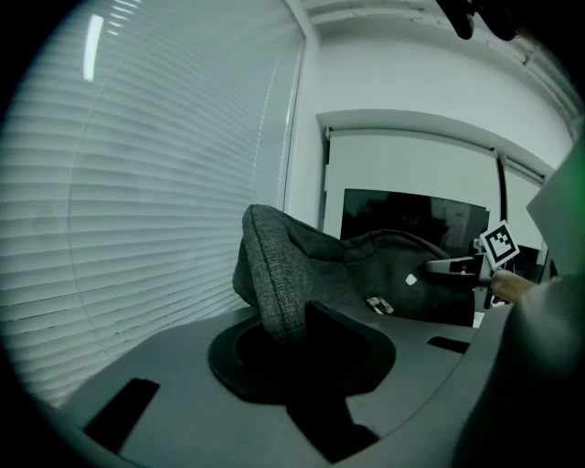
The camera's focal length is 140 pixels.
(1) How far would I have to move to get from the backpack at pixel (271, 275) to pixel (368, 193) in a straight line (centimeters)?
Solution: 50.4 cm.
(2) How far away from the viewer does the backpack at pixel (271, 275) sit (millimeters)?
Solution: 83 mm.
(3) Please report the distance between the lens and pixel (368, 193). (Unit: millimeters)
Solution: 459 mm.
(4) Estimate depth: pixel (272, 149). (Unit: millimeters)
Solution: 450 mm.
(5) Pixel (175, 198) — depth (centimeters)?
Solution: 20.9 cm.
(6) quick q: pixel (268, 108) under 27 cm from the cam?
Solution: No.
